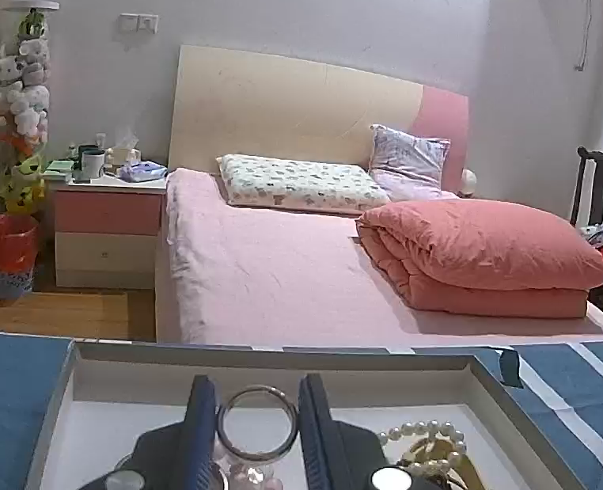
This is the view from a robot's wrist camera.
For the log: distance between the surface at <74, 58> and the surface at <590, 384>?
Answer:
Estimated: 2.156m.
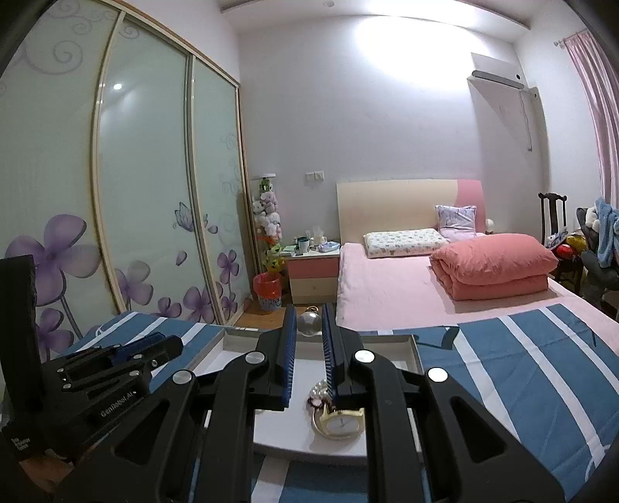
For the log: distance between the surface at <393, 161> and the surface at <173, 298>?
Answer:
Estimated: 2.102m.
